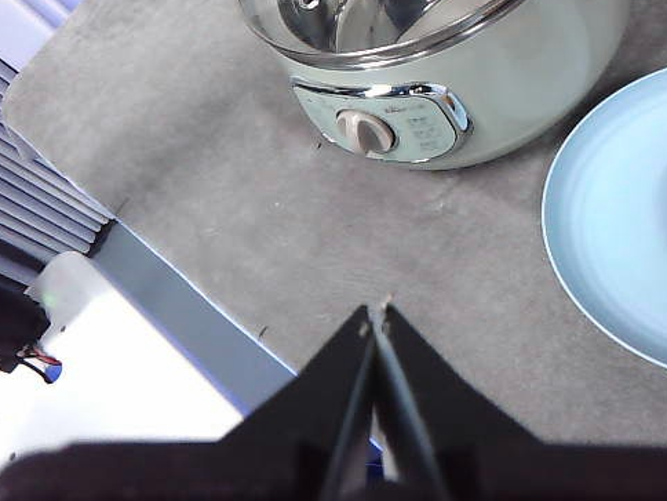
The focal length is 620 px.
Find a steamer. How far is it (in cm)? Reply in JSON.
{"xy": [449, 53], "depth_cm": 33.9}
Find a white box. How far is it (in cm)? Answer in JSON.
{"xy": [75, 384], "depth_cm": 51.1}
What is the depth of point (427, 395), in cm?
9.2
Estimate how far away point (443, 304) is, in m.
0.411
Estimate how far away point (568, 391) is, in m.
0.356
